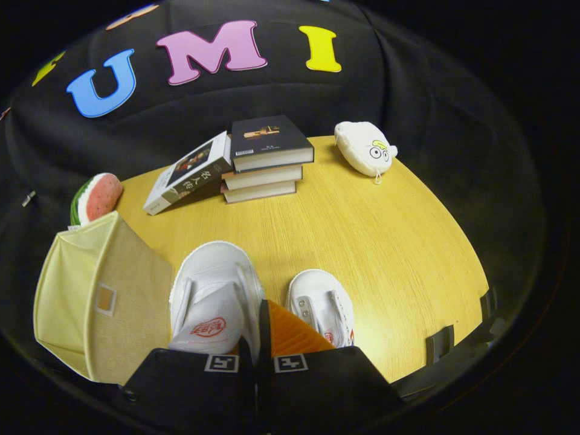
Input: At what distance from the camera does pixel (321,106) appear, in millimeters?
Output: 672 mm
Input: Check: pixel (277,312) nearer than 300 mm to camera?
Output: yep
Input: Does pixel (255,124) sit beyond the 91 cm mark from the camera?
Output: nope
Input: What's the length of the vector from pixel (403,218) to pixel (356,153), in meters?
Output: 0.206 m
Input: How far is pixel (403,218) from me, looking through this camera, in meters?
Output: 0.383 m
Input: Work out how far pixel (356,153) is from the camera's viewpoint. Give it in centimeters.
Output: 44.9 cm
